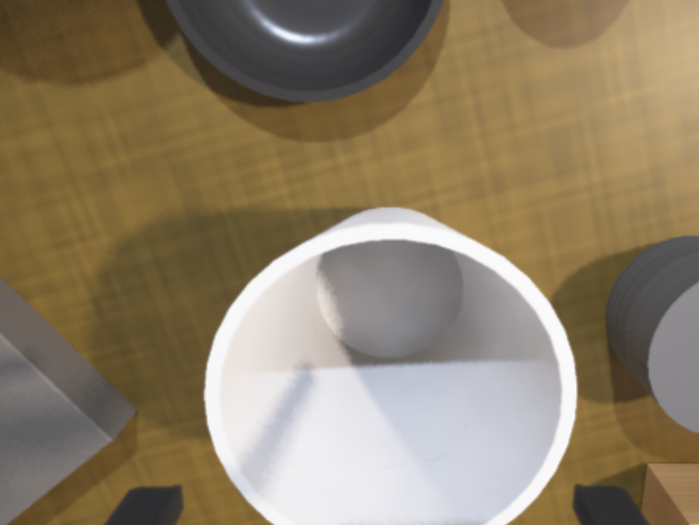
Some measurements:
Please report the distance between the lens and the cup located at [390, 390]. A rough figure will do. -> 210 mm.
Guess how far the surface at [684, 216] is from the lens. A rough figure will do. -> 214 mm.
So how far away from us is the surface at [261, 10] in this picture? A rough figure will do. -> 203 mm.
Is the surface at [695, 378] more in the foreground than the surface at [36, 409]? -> Yes.
